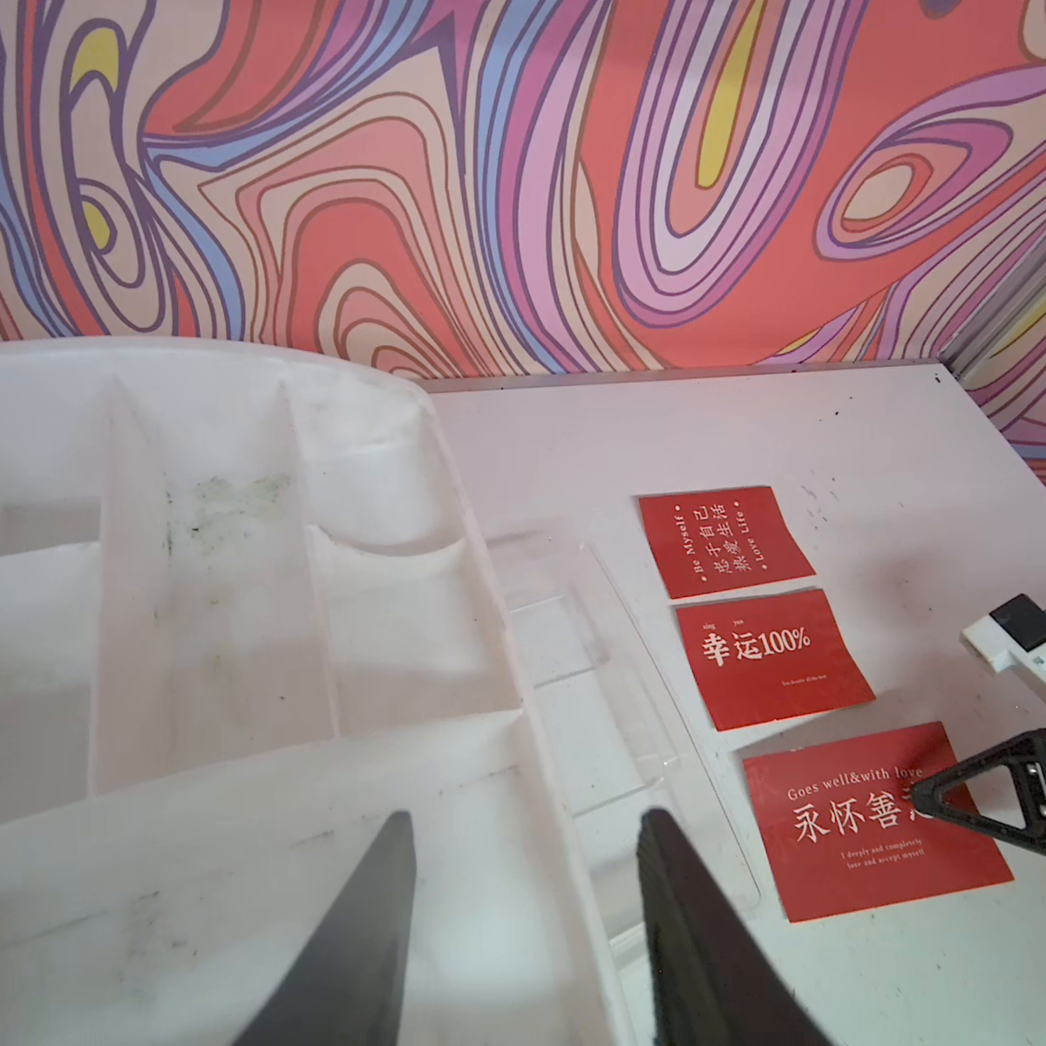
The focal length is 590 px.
<question>Measured from the camera, what are the coordinates of the red postcard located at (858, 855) along x right, y down, z forward? Please use centimeters.</question>
<answer>(22.7, 21.9, 40.0)</answer>
<question>Camera-frame coordinates of the card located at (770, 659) (x right, y down, z forward), in centimeters?</question>
<answer>(19.7, 11.0, 47.2)</answer>
